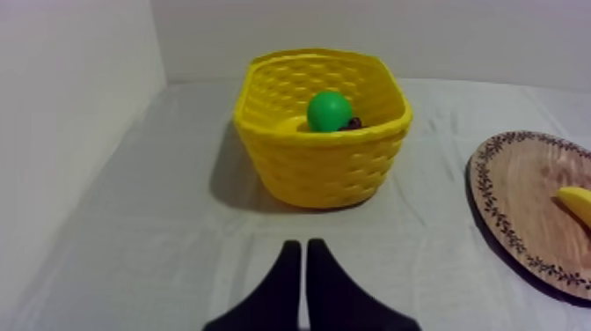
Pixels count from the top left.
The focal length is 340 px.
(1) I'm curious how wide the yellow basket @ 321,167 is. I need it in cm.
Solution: 16.7 cm
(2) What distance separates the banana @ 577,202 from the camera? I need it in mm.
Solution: 318 mm
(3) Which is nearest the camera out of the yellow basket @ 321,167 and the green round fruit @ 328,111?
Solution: the yellow basket
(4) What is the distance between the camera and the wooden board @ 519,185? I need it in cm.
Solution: 37.6 cm
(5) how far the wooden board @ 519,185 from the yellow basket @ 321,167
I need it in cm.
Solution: 27.6 cm
